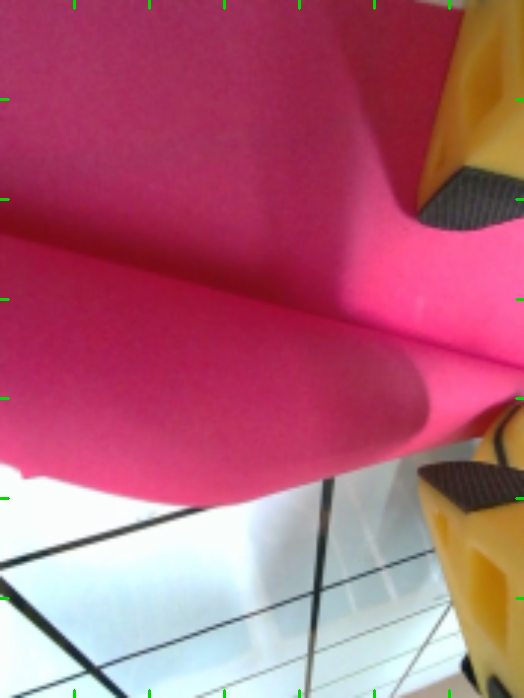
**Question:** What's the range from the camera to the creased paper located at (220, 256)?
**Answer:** ~8.3 centimeters

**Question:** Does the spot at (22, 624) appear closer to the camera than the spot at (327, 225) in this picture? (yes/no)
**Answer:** No

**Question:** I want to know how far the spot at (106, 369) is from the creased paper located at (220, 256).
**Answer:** ~3.0 centimeters

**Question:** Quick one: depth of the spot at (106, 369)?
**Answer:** ~6.7 centimeters

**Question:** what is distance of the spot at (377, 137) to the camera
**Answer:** ~7.7 centimeters

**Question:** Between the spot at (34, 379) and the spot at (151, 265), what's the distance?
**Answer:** ~2.8 centimeters

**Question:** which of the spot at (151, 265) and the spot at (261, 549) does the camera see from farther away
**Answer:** The spot at (261, 549)

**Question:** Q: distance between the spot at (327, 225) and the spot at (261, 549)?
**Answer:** ~12.4 centimeters

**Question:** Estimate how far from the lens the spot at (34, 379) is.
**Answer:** ~6.3 centimeters

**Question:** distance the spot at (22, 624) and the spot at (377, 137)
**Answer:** ~17.3 centimeters

